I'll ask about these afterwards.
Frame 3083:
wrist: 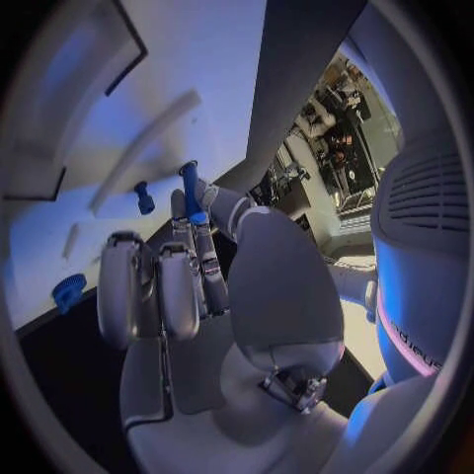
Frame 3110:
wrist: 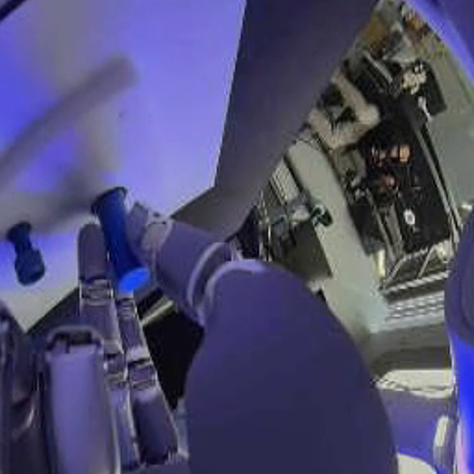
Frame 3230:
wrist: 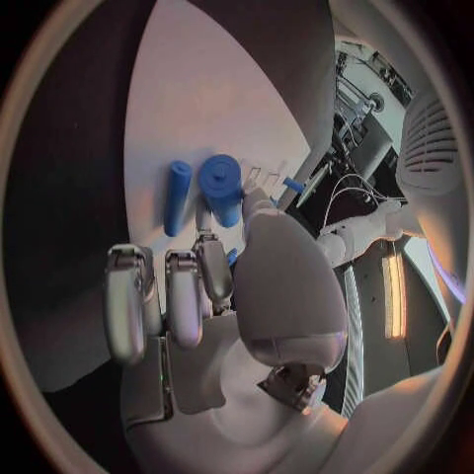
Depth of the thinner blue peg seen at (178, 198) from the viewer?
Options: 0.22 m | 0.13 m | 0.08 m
0.08 m

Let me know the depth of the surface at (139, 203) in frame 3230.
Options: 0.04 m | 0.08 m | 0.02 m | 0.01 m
0.08 m

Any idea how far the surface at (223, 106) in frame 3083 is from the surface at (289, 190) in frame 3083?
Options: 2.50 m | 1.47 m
1.47 m

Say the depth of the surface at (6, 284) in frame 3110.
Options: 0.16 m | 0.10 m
0.10 m

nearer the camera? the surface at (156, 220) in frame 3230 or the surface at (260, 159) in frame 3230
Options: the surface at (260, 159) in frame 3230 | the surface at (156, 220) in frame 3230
the surface at (156, 220) in frame 3230

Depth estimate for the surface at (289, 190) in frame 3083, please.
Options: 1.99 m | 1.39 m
1.39 m

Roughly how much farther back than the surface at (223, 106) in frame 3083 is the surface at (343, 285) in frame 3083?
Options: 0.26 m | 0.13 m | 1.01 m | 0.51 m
0.26 m

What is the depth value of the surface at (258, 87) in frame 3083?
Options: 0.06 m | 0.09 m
0.09 m

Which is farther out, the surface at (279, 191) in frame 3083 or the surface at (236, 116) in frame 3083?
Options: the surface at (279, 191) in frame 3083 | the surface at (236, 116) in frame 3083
the surface at (279, 191) in frame 3083

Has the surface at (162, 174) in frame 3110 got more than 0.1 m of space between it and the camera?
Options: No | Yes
Yes

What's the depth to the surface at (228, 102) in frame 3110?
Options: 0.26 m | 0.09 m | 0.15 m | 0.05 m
0.15 m

